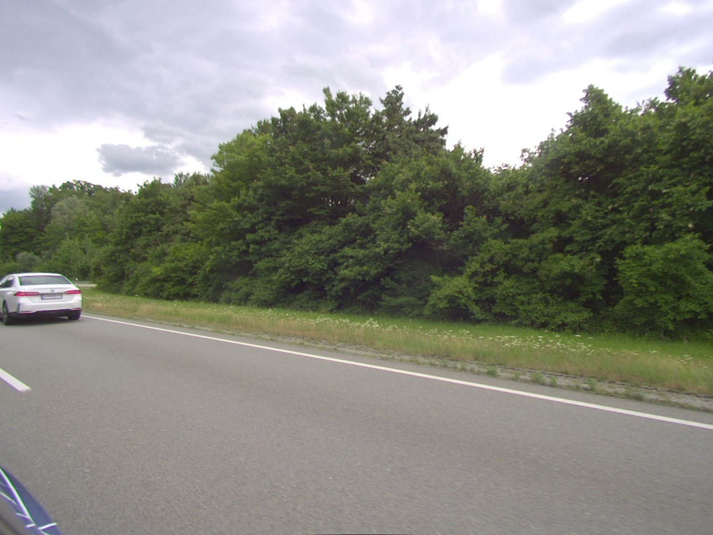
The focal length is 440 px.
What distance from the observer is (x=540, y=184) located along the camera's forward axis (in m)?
17.1

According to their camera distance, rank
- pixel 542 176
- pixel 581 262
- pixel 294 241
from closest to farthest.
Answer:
pixel 581 262 < pixel 542 176 < pixel 294 241

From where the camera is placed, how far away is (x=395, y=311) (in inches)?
748

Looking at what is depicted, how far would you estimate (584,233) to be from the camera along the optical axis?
13.7 metres

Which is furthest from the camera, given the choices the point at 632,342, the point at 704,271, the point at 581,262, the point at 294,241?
the point at 294,241

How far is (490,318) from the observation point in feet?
52.4

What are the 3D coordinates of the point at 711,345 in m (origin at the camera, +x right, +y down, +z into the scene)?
(8.89, 1.91, 10.99)

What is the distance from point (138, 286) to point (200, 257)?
32.5 feet

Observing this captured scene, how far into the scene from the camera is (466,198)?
19.9 m

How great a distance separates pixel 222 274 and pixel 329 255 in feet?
40.5

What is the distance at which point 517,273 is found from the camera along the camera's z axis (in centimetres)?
1651

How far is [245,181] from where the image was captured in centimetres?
3007

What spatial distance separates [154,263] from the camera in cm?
3804

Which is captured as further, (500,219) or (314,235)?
(314,235)

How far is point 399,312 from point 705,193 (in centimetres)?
1099

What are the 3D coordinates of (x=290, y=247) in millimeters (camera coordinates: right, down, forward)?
(-3767, -1122, 25375)

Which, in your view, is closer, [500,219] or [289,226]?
[500,219]

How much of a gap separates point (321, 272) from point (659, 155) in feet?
46.5

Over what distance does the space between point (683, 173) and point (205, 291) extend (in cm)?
2707

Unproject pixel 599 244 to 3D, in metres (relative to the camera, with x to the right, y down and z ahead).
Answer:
(8.14, -0.74, 14.74)

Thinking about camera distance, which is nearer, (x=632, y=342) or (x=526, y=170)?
(x=632, y=342)

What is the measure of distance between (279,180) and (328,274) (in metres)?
6.98

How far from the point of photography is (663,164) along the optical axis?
499 inches
